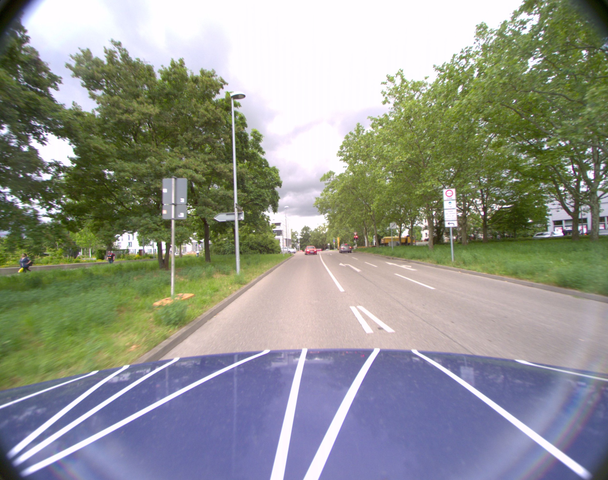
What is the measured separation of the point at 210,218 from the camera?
10.0m

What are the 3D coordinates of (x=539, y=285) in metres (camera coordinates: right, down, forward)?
(6.78, 1.24, 6.17)

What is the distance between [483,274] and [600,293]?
137 inches

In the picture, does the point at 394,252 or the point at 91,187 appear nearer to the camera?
the point at 91,187

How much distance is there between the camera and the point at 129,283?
24.4 ft

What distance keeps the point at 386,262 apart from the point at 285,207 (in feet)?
75.1

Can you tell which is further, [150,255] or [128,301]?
[150,255]

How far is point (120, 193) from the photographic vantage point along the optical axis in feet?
30.2

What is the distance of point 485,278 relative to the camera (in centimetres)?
797

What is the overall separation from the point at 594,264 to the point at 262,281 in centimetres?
1167

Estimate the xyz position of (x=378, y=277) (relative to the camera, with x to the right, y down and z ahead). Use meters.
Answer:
(3.20, 1.54, 9.28)

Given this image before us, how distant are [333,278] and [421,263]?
688 cm

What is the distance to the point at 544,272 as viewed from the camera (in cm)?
693

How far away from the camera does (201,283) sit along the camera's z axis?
8362 millimetres

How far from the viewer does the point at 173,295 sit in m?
5.94

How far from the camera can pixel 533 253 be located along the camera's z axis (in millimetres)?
10729

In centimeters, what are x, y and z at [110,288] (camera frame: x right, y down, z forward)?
(-700, 166, 769)

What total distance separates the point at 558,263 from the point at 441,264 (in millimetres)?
4003

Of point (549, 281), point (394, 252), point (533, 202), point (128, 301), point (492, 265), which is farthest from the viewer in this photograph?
point (533, 202)

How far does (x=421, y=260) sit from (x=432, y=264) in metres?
2.04

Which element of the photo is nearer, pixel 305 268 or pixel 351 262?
pixel 305 268

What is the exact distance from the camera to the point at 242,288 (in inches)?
286

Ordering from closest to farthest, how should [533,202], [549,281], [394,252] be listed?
[549,281] < [394,252] < [533,202]
